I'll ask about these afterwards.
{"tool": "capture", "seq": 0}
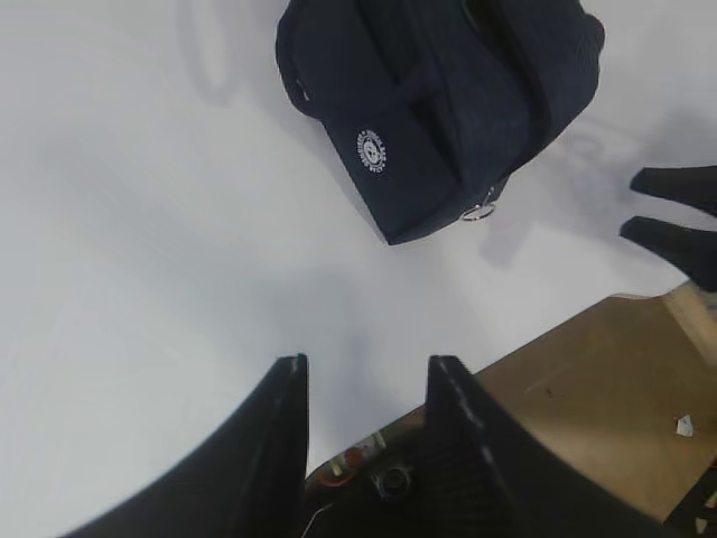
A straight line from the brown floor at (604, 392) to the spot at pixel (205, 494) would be 139.9 centimeters long.
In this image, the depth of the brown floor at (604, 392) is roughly 129.9 centimeters.
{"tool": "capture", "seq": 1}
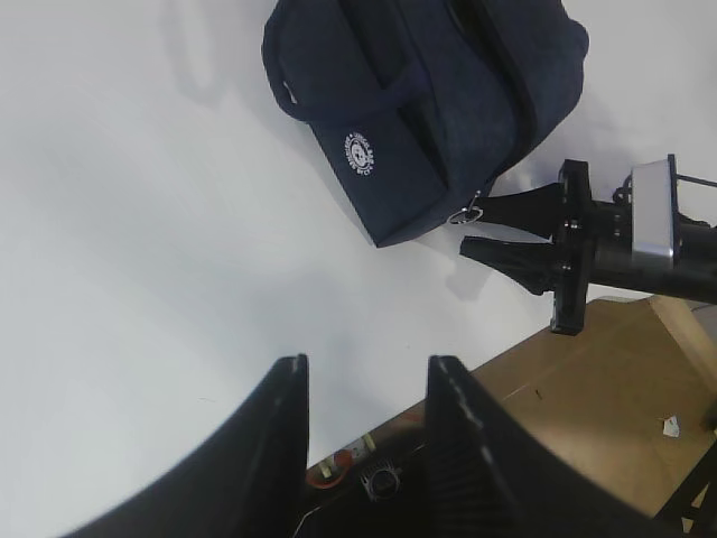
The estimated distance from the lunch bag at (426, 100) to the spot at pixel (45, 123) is 31.4 centimeters.
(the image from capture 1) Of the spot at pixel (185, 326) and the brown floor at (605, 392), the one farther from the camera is the brown floor at (605, 392).
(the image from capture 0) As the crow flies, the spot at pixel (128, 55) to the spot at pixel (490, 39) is 31.6 centimeters.
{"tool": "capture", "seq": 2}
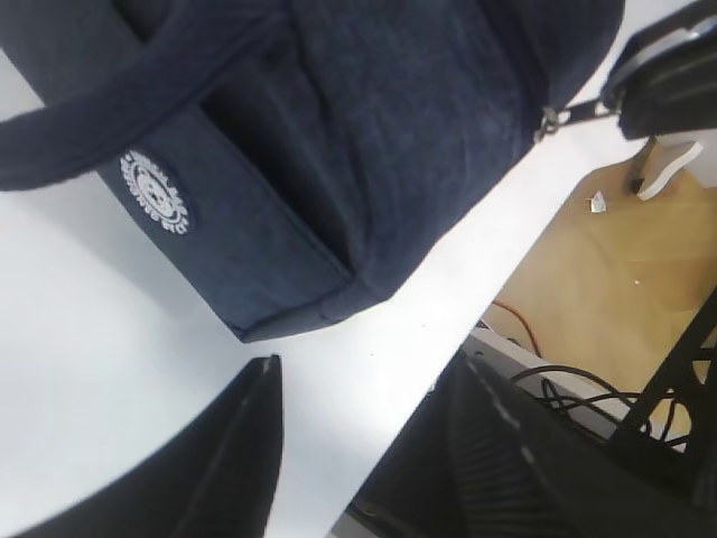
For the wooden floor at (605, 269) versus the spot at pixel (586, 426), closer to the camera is the spot at pixel (586, 426).
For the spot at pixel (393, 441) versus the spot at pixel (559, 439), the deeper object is the spot at pixel (393, 441).
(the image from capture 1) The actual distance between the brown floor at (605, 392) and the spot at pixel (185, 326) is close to 120.1 centimeters.
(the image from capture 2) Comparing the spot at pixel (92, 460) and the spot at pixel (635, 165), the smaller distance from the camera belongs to the spot at pixel (92, 460).
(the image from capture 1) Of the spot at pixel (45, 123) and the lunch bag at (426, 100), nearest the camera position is the lunch bag at (426, 100).
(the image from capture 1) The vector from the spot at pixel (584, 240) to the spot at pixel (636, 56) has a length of 37.6 centimeters.
